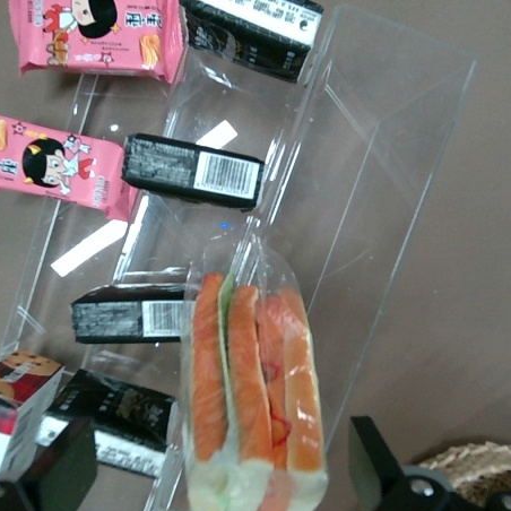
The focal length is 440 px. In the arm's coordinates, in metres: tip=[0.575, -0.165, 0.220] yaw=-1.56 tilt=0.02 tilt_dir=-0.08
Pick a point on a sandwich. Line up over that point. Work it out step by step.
Sandwich: pixel (256, 373)
Going straight down, the gripper lands at: (226, 421)
Error right in the image: about 0.011 m
Error up in the image: about 0.014 m
Image right, in the arm's axes = (cos(yaw), sin(yaw)) = (cos(-1.56), sin(-1.56)) = (0.011, -1.000)
Image up, in the arm's axes = (-sin(yaw), cos(yaw)) = (1.000, 0.011)
Move = error right * image right + error up * image up = 0.011 * (0.011, -1.000) + 0.014 * (1.000, 0.011) = (0.014, -0.011) m
New position = tip + move = (0.575, -0.165) + (0.014, -0.011) = (0.589, -0.176) m
Distance to move = sqrt(0.014^2 + (-0.011)^2) = 0.018 m
Lined up before the move (within 0.02 m)? 0.018 < 0.02, so yes
